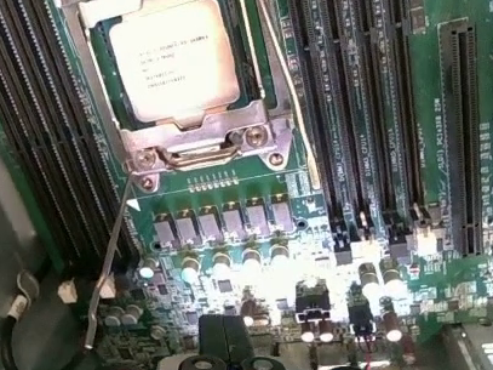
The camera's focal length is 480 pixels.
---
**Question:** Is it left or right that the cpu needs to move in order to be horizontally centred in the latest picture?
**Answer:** right

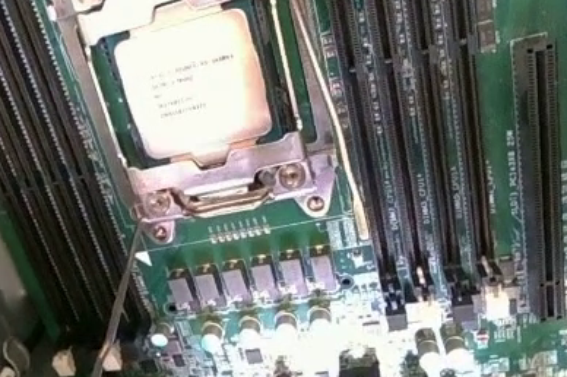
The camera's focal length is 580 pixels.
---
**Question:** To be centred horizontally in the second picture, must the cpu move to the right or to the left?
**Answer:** right

